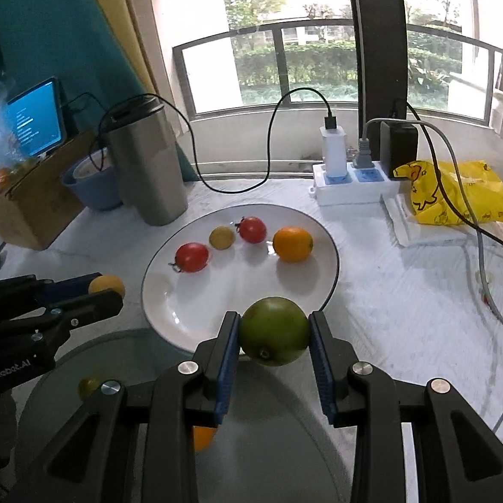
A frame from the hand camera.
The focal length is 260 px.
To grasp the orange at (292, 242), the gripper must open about 3.7 centimetres.
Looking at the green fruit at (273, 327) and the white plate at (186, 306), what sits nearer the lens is the green fruit.
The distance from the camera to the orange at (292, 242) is 23.1 centimetres.
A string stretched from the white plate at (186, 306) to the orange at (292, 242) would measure 11.2 centimetres.
